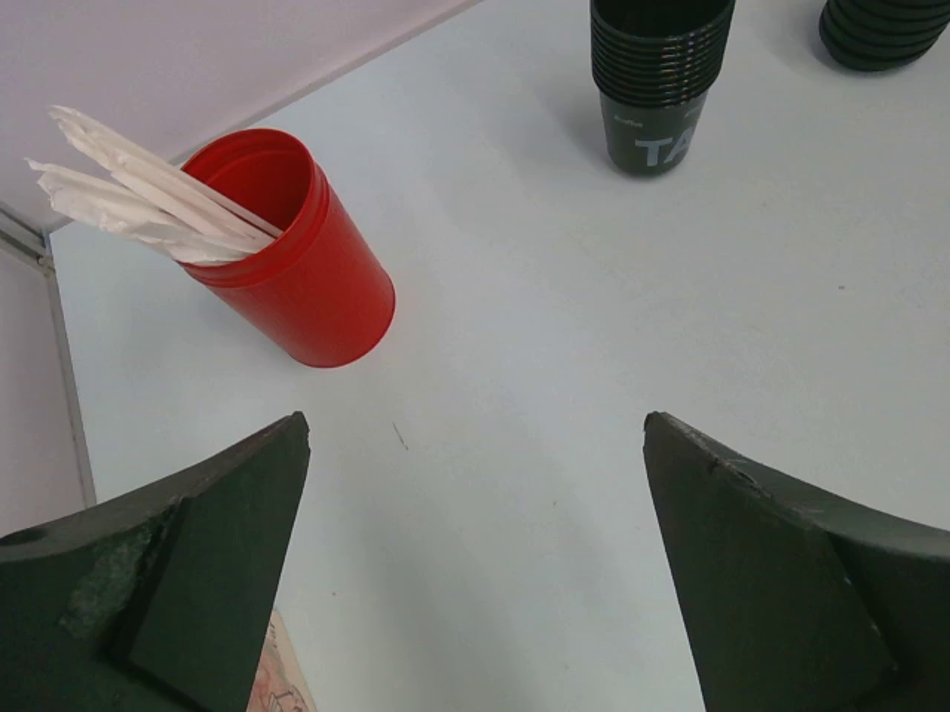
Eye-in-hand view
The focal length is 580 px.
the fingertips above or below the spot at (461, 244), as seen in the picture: below
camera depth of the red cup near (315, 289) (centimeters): 38
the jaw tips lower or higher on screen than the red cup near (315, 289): lower
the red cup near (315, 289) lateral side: left
